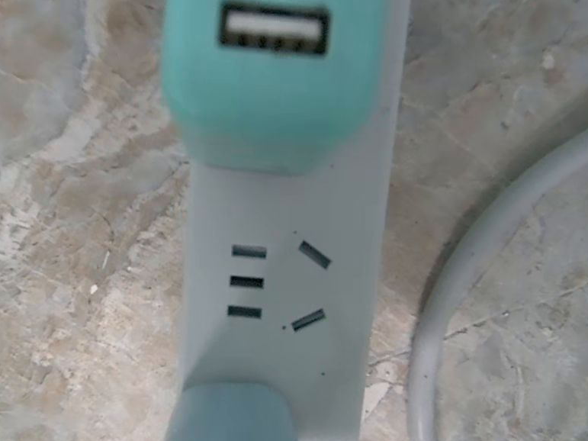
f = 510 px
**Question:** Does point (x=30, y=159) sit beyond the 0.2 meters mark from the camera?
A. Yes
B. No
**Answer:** B

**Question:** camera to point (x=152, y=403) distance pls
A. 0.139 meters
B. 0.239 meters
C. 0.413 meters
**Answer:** A

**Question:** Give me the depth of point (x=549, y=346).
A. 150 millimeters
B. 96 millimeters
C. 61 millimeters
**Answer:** A

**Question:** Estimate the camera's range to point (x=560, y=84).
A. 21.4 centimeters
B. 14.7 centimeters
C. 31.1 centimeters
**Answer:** B

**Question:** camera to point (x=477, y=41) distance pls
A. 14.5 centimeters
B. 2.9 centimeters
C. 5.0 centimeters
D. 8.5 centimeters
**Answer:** A

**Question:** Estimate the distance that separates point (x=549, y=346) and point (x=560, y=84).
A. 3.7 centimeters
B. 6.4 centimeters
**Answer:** B

